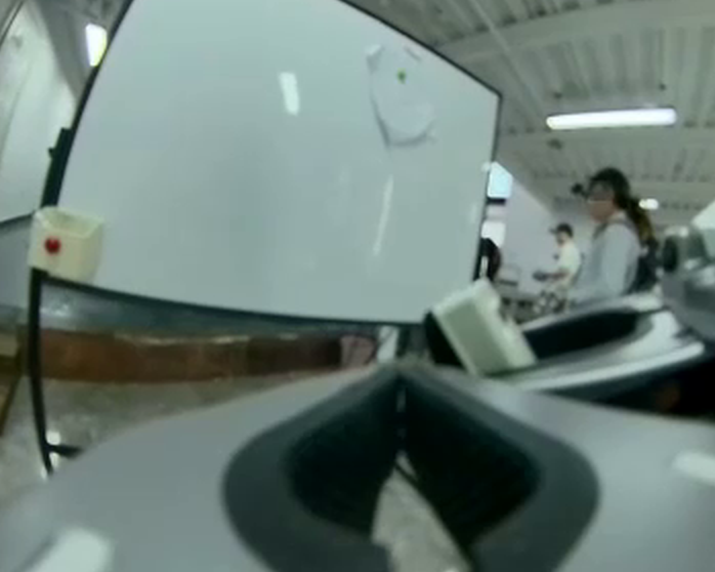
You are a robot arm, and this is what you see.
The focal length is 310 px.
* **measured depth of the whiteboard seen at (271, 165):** 700 millimeters
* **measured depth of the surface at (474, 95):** 906 millimeters
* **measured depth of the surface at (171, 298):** 679 millimeters
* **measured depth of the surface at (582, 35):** 1334 millimeters
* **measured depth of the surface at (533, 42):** 1589 millimeters
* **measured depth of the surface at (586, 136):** 2839 millimeters
